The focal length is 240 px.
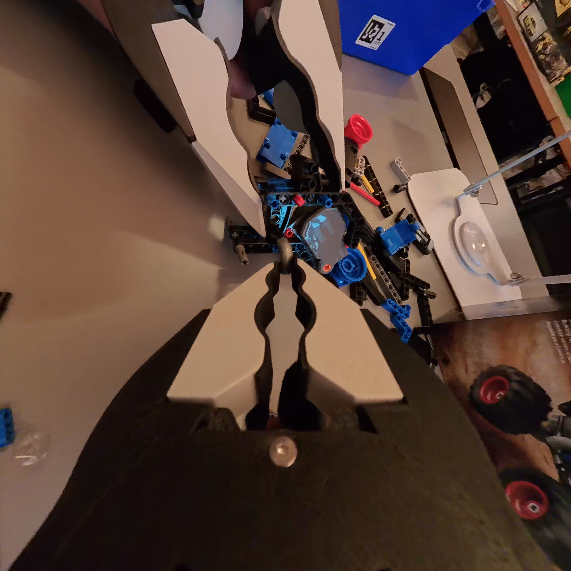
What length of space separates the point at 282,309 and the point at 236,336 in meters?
0.099

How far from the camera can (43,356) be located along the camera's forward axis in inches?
4.56

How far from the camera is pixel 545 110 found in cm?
113.1

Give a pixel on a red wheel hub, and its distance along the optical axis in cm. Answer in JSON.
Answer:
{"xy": [358, 128], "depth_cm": 25.8}

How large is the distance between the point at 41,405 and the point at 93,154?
0.140 meters

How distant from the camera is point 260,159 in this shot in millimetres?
202

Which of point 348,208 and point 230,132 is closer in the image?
point 230,132

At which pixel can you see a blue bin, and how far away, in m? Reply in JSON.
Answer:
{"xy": [411, 31], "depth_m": 0.297}

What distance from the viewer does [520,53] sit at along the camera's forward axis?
3.829 feet

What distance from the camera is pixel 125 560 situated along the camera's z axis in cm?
3.7

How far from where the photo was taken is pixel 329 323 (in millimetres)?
88

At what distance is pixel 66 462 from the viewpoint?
0.363 ft

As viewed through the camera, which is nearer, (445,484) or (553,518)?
(445,484)

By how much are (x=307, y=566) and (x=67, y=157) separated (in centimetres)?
20.4

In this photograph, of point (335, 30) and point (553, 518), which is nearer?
point (335, 30)

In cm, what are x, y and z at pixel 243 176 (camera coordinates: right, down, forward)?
(-2.3, -5.9, 12.9)

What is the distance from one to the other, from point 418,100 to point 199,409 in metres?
0.497

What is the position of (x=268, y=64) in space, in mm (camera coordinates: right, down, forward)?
(-9, -124, 135)

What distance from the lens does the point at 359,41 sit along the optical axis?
0.953ft
